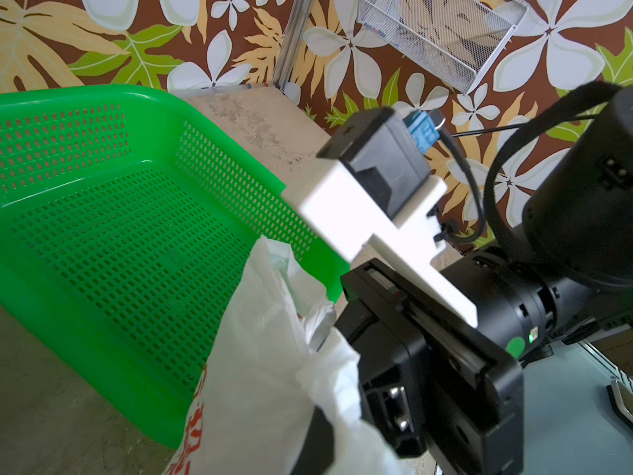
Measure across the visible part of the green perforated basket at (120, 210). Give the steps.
Real size ≈ 28.3 cm
Edge pixels: (32, 332), (216, 126)
Size in the image = sqrt((216 - 32)^2 + (332 - 126)^2) = 276 px
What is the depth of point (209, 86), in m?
0.626
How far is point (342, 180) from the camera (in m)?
0.084
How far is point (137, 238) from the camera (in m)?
0.333
